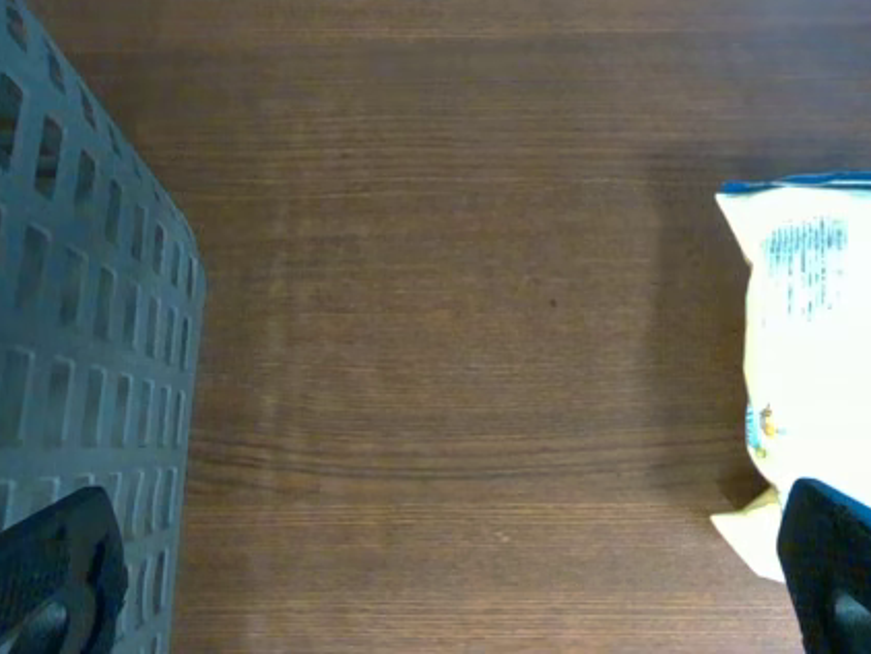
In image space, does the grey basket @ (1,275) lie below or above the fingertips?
above
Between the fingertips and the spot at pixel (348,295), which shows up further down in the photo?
the fingertips
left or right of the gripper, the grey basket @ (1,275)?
left
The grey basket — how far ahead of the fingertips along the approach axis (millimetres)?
86
